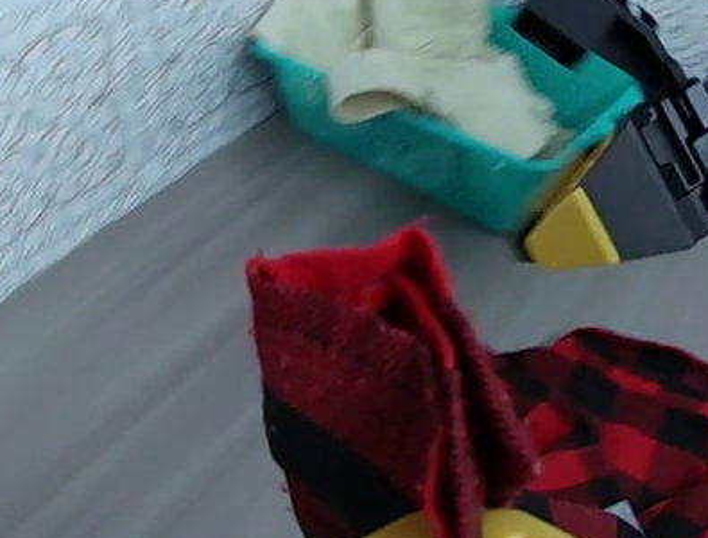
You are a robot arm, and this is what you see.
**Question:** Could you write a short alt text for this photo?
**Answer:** A folded piece of red and black cloth held up by yellow-tipped fingers above a grey surface, with a teal bin behind it.

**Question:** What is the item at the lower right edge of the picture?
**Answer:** Red and black checked fabric

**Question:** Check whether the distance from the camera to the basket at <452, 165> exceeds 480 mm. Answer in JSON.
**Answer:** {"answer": true}

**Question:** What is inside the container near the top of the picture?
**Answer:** Some cream-coloured, cloth-like material is in the container.

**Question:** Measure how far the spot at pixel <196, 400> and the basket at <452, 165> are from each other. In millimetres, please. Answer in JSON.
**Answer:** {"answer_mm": 304}

